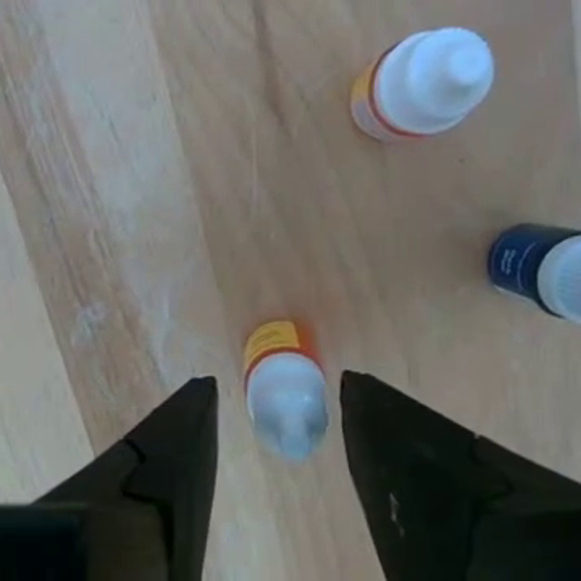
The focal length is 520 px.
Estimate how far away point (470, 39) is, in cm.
7.6
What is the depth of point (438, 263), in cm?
12.6
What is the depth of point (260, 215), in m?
0.126
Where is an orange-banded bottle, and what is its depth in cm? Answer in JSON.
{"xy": [284, 384], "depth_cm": 10.2}
